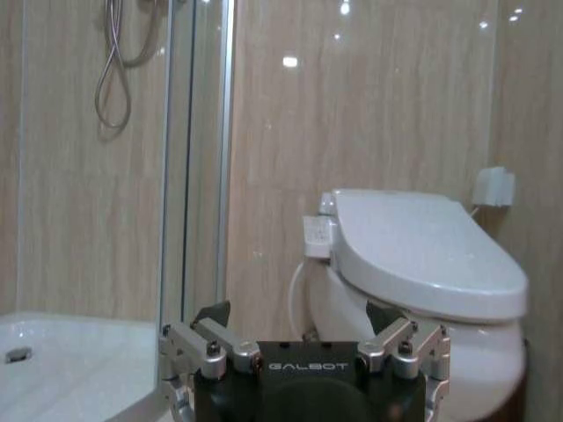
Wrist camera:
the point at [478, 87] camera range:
103.1 centimeters.
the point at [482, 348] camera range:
45.6 centimeters.
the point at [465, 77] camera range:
103.1 centimeters.
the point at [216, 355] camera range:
13.1 centimeters.
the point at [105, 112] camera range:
110.1 centimeters.
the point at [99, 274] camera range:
109.2 centimeters.
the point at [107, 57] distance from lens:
110.2 centimeters.
